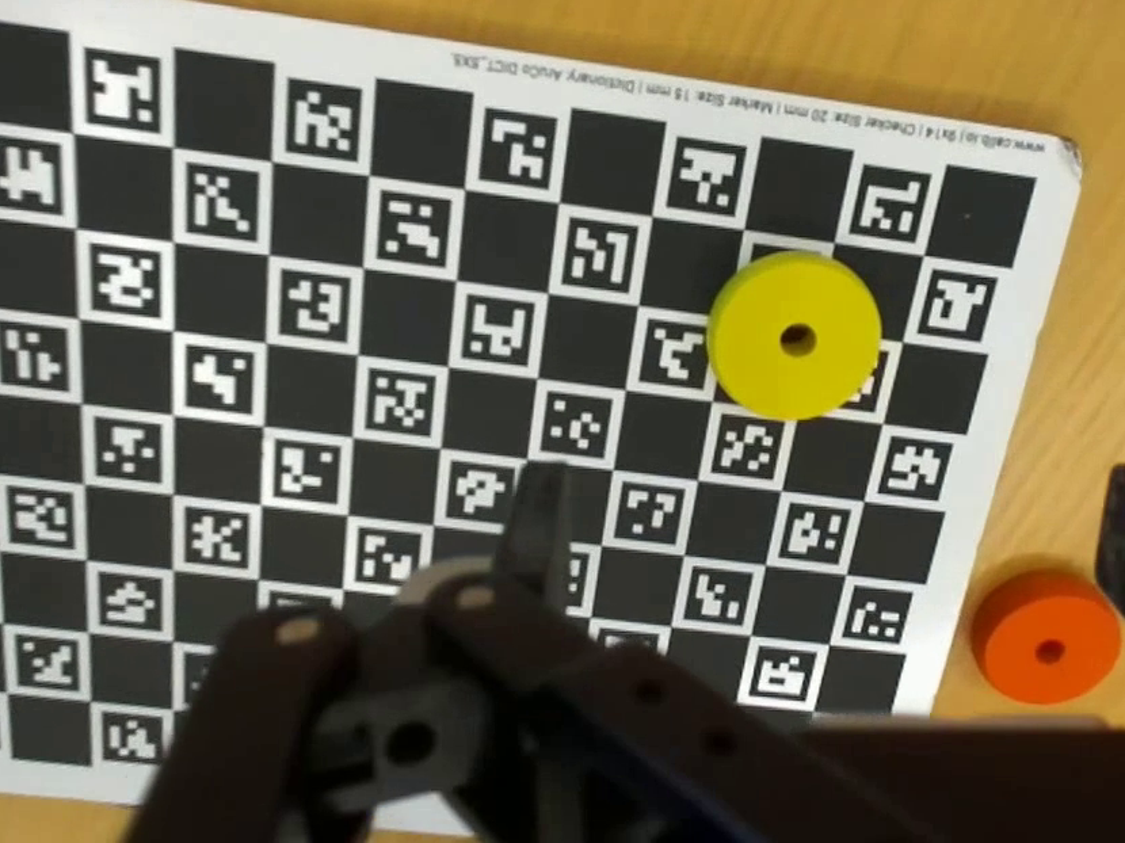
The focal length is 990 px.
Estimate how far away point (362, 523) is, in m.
0.23
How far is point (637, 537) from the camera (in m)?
0.23
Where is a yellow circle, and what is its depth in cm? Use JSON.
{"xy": [794, 323], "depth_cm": 20.8}
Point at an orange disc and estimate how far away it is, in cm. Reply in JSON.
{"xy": [1048, 641], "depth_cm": 25.9}
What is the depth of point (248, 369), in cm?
21.9
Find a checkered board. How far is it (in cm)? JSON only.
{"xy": [241, 269], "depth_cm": 21.2}
